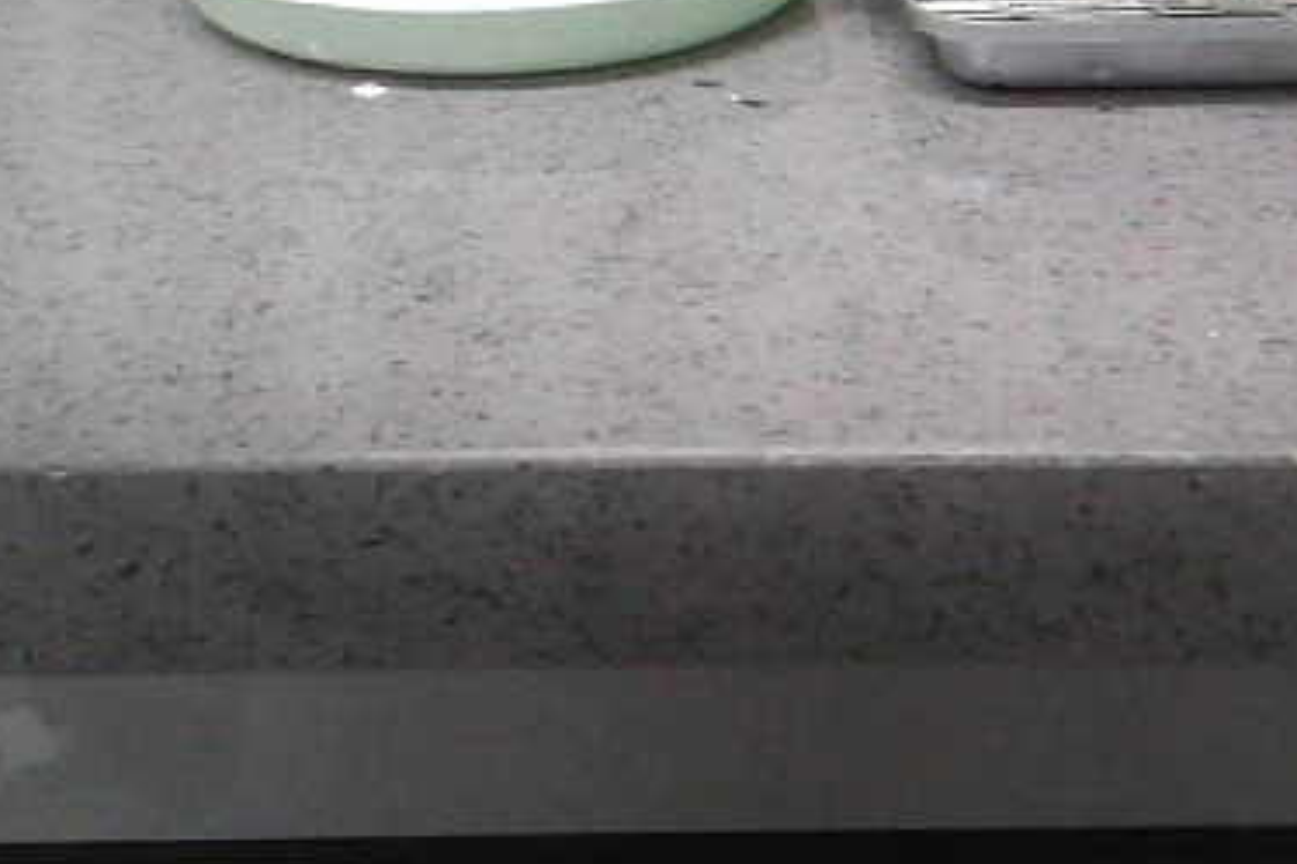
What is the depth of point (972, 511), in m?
0.262
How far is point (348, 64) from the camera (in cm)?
40.2
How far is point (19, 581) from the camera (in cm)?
26.6
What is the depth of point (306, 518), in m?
0.262
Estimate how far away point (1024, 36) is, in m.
0.385
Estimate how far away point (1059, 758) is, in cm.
30.4
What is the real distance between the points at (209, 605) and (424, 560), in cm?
3.5
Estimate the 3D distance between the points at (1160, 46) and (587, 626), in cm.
19.2
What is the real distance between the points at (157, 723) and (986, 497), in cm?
15.3
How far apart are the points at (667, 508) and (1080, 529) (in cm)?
6.4
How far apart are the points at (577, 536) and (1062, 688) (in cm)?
9.4
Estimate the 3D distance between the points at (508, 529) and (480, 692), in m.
0.049
